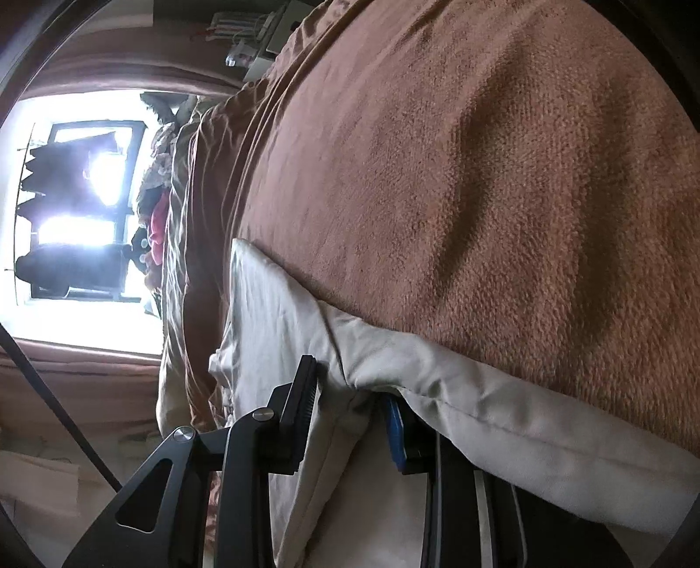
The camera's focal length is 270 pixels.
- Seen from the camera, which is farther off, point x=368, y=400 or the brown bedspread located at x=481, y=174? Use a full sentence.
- Out of point x=368, y=400 and the brown bedspread located at x=481, y=174, the one further from the camera is point x=368, y=400.
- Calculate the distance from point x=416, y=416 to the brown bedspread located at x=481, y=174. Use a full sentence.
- The distance of point x=416, y=416 from the brown bedspread located at x=481, y=174 is about 7.8 cm.
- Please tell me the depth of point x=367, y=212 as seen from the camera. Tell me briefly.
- Along the camera's viewing axis, point x=367, y=212 is 12.0 cm out.
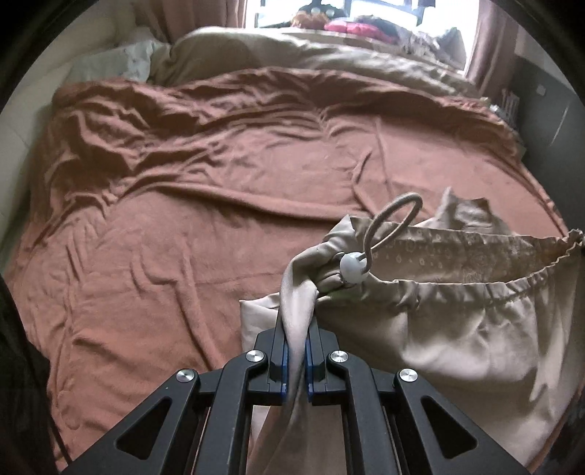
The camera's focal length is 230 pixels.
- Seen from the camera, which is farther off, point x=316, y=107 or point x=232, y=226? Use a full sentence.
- Out of point x=316, y=107 and point x=232, y=226, the one further from the camera is point x=316, y=107.
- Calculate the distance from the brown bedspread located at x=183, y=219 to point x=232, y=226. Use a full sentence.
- The distance of the brown bedspread located at x=183, y=219 from point x=232, y=226 is about 7.2 cm.
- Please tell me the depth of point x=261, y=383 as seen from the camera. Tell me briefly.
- Along the camera's viewing axis, point x=261, y=383 is 6.7 cm out.
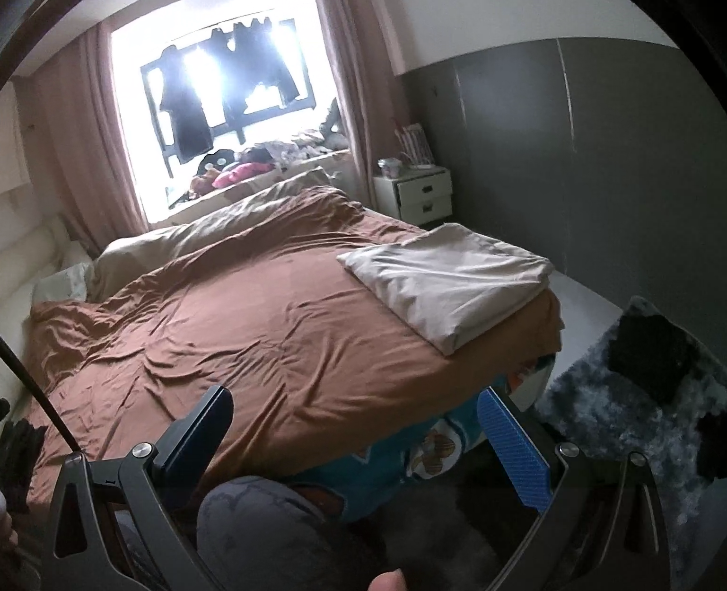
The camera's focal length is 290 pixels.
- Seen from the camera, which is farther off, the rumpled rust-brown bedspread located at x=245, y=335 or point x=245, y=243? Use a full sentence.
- Out of the rumpled rust-brown bedspread located at x=245, y=335 and point x=245, y=243, the one further from the camera is point x=245, y=243.
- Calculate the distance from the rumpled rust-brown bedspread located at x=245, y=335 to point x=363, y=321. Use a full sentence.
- The distance of the rumpled rust-brown bedspread located at x=245, y=335 from point x=363, y=321 is about 27.8 cm.
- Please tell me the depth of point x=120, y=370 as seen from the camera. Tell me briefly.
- Along the camera's viewing axis, point x=120, y=370 is 60.8 cm out.
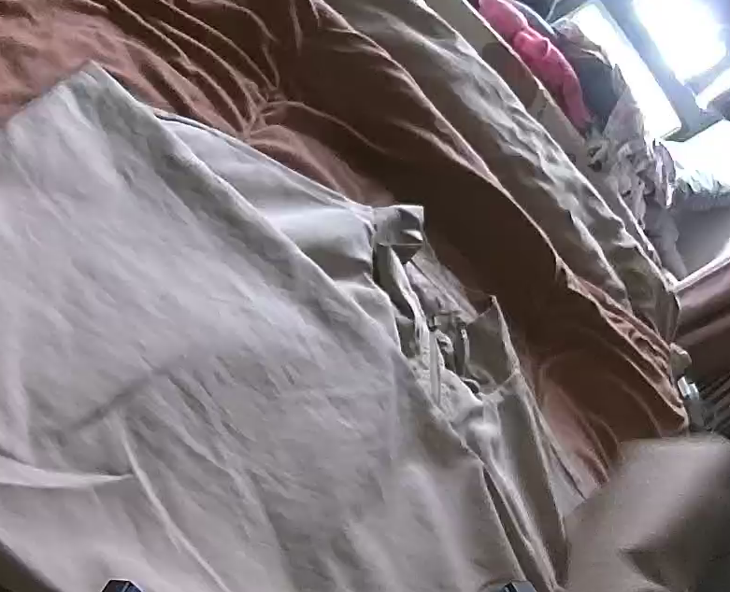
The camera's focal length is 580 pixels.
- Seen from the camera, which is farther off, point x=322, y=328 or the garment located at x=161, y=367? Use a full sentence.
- Out of point x=322, y=328 and the garment located at x=161, y=367, the one further from the camera is point x=322, y=328.
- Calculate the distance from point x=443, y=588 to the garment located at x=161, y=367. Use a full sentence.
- The distance of point x=443, y=588 from the garment located at x=161, y=367 is about 18.8 cm.
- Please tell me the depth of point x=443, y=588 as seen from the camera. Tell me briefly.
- Along the camera's viewing axis, point x=443, y=588 is 27.7 cm out.
